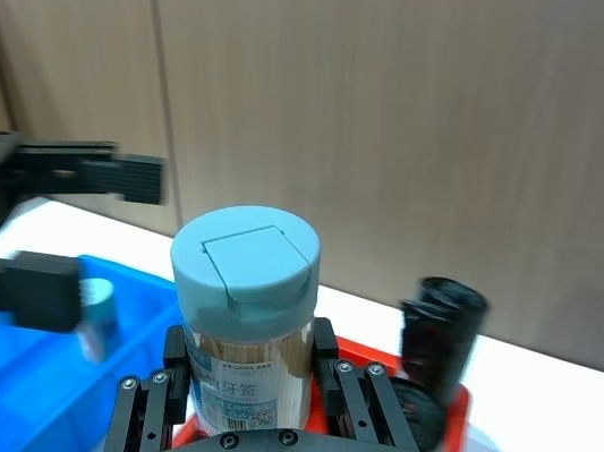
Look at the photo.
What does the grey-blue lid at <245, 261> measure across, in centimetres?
4.0 centimetres
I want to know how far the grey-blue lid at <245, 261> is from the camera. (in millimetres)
122 millimetres
